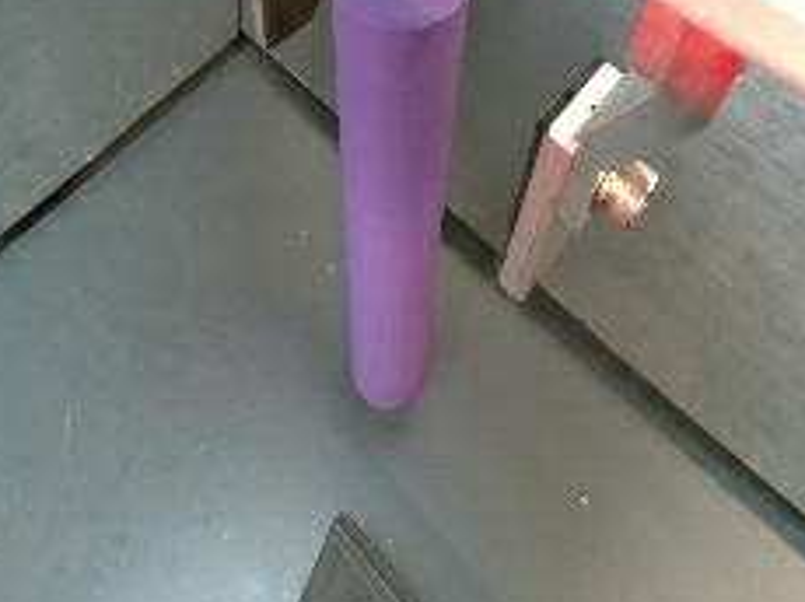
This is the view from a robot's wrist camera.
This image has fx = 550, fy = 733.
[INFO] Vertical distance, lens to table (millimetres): 225
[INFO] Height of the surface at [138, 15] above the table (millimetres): 35
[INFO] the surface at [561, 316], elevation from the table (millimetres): 0
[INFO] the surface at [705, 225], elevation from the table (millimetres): 48
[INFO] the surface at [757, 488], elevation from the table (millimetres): 0
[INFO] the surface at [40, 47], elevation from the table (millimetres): 45
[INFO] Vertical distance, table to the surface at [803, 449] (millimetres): 22
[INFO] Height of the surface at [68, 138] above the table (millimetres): 17
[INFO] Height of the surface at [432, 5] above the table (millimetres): 150
